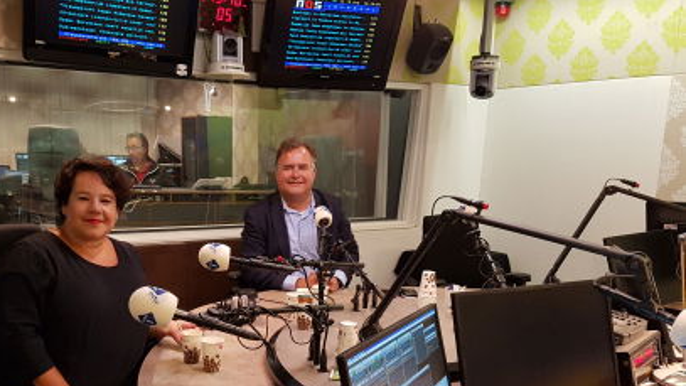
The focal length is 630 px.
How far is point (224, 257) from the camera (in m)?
1.808
